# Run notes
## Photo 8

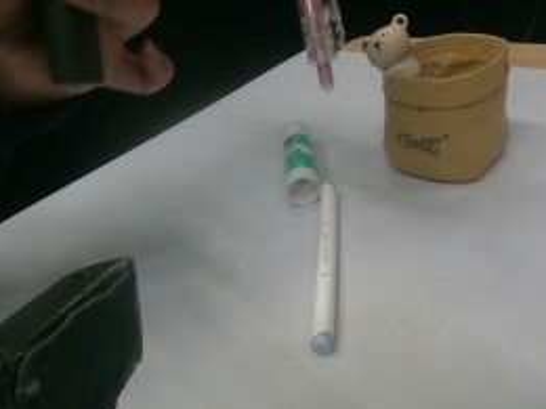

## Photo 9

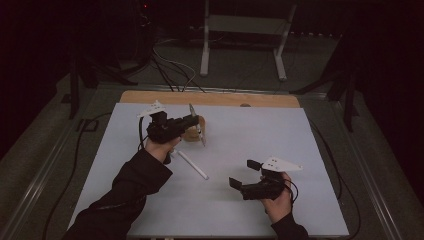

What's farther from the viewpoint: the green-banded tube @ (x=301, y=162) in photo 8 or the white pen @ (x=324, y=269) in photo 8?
the green-banded tube

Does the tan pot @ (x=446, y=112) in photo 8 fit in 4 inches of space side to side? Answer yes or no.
yes

